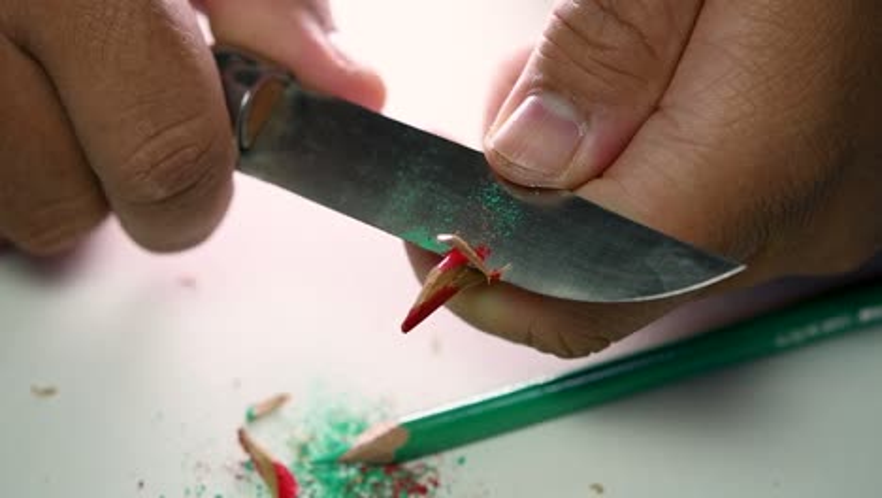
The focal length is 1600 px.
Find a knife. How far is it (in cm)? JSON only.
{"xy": [445, 195], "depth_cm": 26.0}
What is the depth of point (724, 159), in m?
0.257
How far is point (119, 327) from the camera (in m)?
0.303
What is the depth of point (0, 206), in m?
0.291
